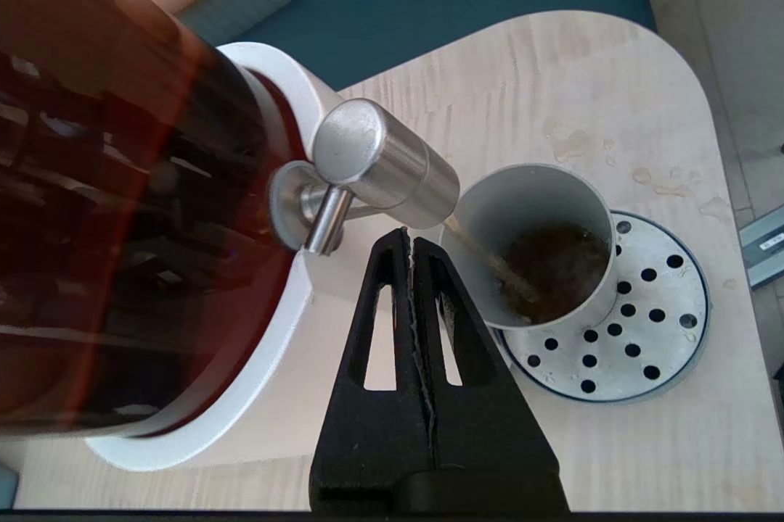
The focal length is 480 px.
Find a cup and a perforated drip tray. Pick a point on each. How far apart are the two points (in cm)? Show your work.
Cup: pixel (530, 196), depth ≈ 24.9 cm
Perforated drip tray: pixel (620, 361), depth ≈ 27.8 cm
Offset in the image plane ≈ 11.2 cm
Depth offset = 27.8 - 24.9 = 2.9 cm
Straight-line distance = sqrt(offset in the image plane^2 + depth offset^2) = sqrt(11.2^2 + 2.9^2) = 11.6 cm
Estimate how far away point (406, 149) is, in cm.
14.0
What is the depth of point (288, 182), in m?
0.172
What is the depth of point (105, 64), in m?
0.141
